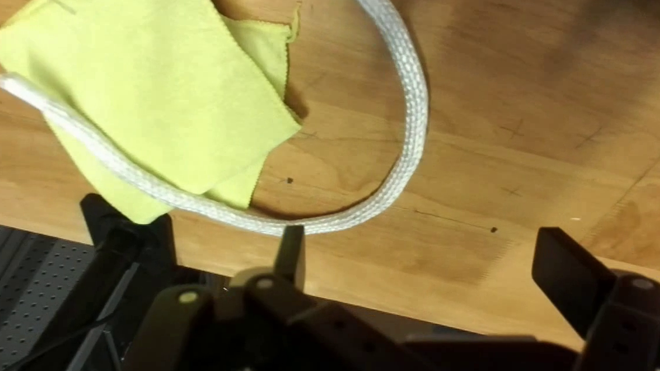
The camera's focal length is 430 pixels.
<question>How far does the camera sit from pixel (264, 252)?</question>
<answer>About 15.4 inches.</answer>
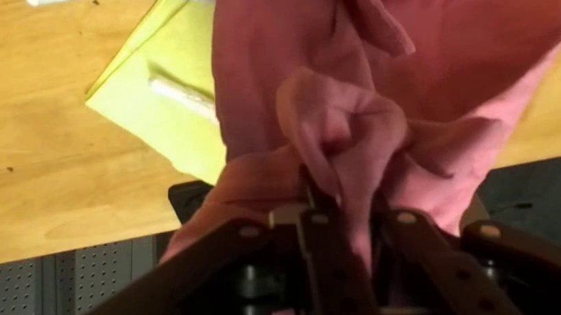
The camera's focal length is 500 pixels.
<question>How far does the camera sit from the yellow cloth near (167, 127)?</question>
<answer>About 14.9 inches.</answer>
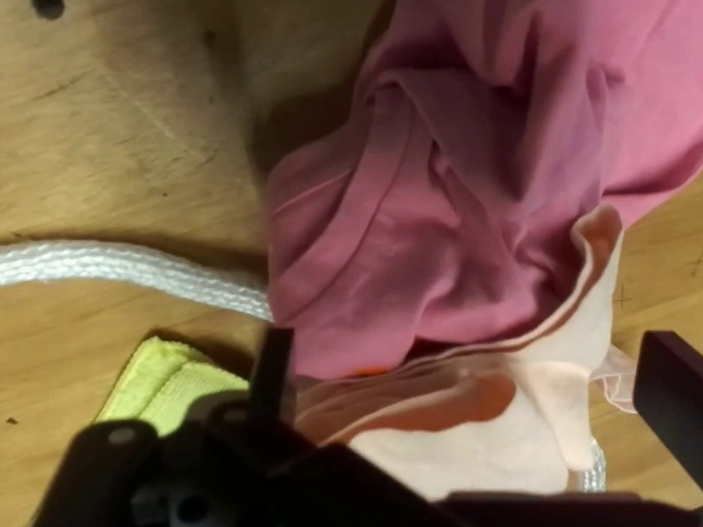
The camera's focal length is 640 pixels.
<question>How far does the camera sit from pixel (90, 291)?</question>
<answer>About 9.9 inches.</answer>
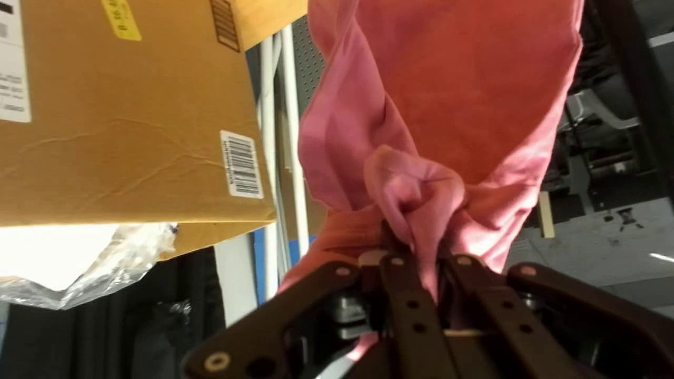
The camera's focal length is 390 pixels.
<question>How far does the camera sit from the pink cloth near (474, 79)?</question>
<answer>About 7.1 inches.</answer>
